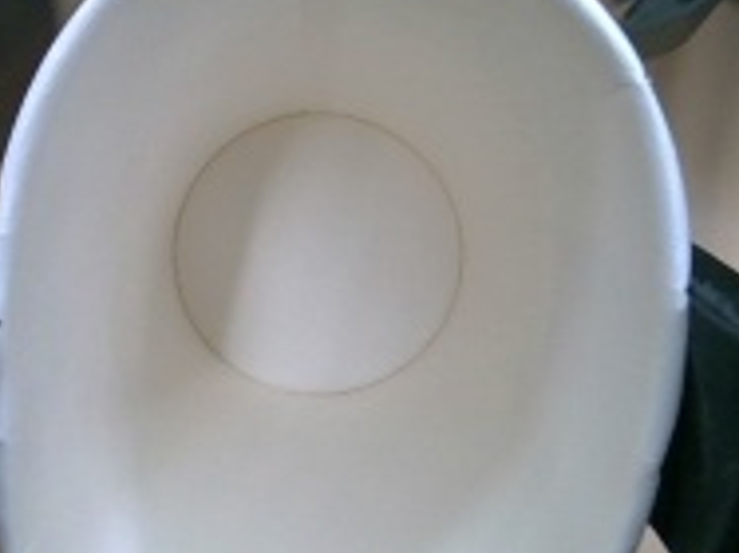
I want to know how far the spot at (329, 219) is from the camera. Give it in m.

Roughly 0.125 m.

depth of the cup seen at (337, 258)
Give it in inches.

Roughly 5.0 in.

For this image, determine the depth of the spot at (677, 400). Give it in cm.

Roughly 8.5 cm.

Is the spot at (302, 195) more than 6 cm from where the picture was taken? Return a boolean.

True

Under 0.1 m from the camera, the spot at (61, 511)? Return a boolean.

True

